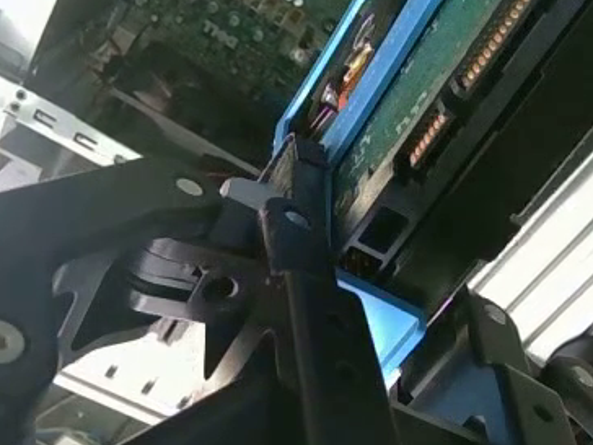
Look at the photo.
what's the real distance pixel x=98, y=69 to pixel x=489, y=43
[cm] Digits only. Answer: 31.5
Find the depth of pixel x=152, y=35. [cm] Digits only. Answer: 45.7
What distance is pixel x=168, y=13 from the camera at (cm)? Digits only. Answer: 45.1
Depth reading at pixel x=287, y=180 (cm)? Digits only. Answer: 14.7
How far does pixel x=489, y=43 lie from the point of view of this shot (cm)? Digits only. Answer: 10.8
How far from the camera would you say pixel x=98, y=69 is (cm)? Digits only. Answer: 38.1
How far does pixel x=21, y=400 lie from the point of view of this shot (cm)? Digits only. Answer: 6.5
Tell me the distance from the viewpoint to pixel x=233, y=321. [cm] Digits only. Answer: 11.0
